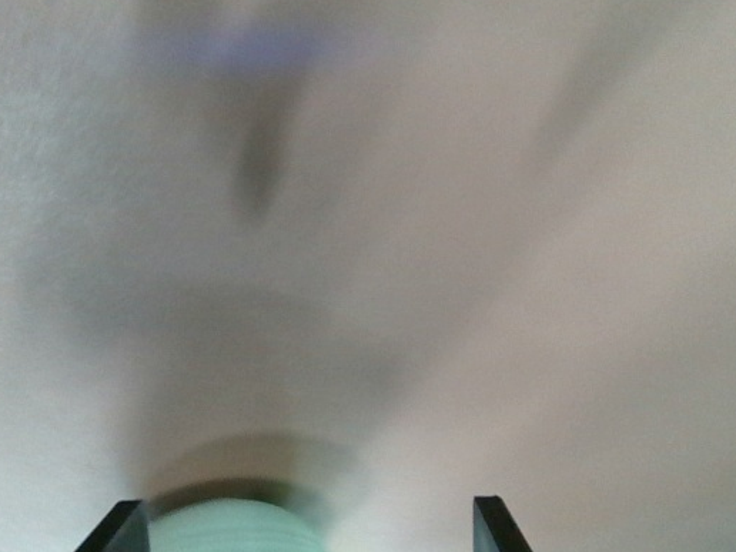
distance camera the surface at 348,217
Depth: 8.0 inches.
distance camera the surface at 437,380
Depth: 11.0 inches.
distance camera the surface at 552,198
Depth: 8.5 inches.
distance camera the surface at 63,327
Depth: 8.2 inches.
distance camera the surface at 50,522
Depth: 11.5 inches.
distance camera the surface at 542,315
Depth: 10.3 inches.
